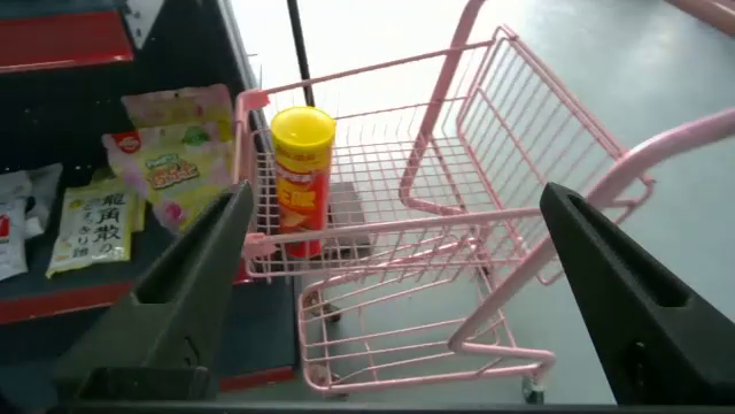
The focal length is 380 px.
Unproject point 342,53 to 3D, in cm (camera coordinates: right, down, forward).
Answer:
(-13.5, -87.5, 213.6)

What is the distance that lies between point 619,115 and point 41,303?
7.102ft

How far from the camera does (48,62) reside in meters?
0.336

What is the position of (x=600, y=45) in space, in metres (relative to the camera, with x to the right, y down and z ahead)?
(1.347, -0.939, 2.170)

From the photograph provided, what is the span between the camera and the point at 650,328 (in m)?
0.072

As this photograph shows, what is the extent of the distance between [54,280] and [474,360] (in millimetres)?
958

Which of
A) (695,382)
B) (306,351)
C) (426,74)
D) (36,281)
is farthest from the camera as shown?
(426,74)

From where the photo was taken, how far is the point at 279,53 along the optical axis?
205.4 cm

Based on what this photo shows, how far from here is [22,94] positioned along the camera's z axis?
66.0 centimetres

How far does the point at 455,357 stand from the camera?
1041 millimetres

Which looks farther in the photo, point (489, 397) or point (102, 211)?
point (489, 397)

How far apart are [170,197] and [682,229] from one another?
1600 mm

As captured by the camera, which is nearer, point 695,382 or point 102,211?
point 695,382

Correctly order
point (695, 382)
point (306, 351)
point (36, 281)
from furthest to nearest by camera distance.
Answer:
point (306, 351) → point (36, 281) → point (695, 382)

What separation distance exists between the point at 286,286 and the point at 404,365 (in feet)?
1.261

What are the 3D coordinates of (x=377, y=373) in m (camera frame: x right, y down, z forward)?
(0.028, 0.442, 1.012)

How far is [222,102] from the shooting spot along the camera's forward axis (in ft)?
2.174

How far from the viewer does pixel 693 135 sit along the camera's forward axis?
1.073 feet

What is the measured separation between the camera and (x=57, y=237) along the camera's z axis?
2.168ft

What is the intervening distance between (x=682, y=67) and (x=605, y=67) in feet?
1.281

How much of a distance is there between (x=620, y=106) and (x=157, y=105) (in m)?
1.999

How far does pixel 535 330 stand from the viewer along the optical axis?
1.097m

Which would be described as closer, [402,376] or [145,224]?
[145,224]
